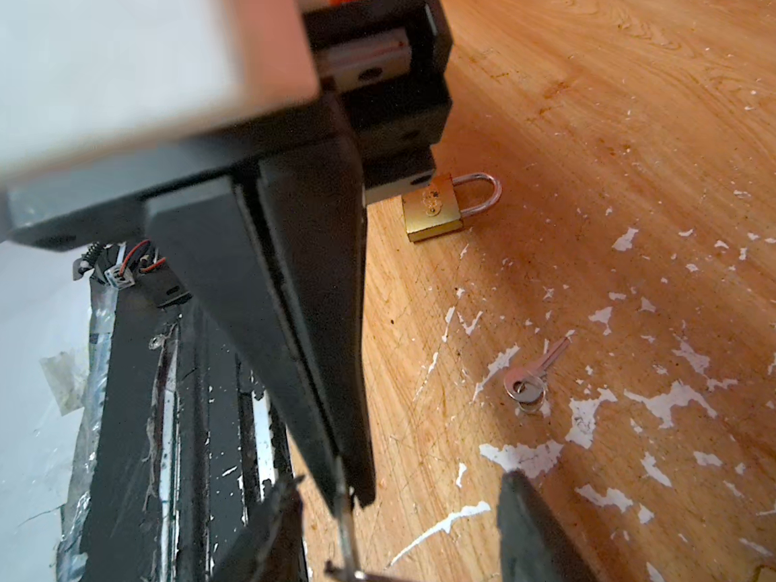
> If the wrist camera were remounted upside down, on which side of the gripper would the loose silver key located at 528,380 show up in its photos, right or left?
left
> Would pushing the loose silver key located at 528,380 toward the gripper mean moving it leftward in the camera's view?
yes
